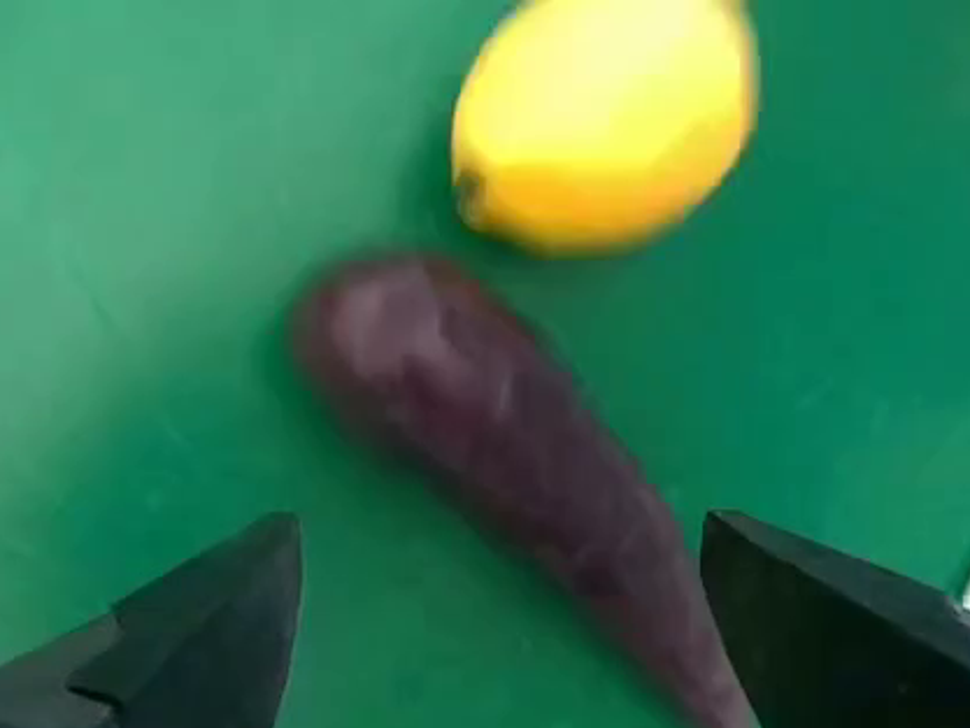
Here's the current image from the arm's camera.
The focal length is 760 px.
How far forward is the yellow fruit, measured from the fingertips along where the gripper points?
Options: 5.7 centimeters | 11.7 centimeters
5.7 centimeters
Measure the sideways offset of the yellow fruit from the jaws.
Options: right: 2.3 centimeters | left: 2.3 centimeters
right: 2.3 centimeters
